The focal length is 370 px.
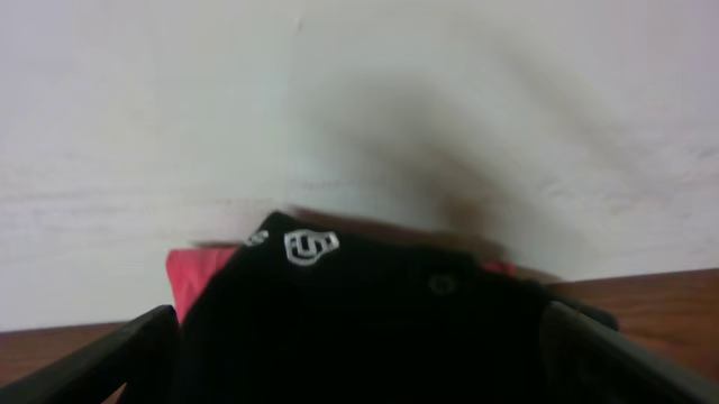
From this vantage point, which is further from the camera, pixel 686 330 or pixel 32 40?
pixel 686 330

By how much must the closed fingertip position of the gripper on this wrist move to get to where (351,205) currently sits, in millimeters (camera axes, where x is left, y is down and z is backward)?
(3, -32, -120)

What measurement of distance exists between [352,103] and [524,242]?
0.18 meters

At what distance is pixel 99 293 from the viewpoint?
0.846ft

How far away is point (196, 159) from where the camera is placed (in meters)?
0.18

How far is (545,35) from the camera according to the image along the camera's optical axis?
0.487ft

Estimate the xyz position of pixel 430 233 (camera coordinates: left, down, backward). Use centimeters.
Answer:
(-5.0, 2.3, -24.4)

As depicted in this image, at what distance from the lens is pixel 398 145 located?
184mm

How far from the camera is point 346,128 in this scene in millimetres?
172

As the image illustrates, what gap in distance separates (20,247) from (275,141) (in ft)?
0.56

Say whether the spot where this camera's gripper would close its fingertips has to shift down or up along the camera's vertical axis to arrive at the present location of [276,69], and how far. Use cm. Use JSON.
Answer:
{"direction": "up", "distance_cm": 8.8}

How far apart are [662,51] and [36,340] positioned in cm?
44.9

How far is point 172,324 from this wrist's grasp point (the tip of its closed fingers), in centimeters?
4.8

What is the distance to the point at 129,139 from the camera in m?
0.16

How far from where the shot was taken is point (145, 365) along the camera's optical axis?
0.272 feet

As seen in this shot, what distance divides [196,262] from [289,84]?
0.11 meters

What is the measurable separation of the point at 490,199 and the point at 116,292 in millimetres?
266

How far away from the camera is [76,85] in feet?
0.47

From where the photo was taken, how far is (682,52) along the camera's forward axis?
16.2 centimetres

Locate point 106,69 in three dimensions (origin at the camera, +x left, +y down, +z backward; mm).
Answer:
(96, -50, -138)

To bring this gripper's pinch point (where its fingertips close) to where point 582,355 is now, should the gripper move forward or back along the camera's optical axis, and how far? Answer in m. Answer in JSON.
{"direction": "back", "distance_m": 0.019}

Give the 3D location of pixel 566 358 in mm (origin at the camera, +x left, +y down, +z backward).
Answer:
(-48, 36, -81)

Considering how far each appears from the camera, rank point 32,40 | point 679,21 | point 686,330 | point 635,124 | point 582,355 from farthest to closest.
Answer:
point 686,330 → point 635,124 → point 679,21 → point 32,40 → point 582,355

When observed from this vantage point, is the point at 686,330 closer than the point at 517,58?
No

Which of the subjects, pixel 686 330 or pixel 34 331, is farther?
pixel 686 330

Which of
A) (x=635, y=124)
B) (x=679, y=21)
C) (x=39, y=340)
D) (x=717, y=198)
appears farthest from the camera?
(x=39, y=340)

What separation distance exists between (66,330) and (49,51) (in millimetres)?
259
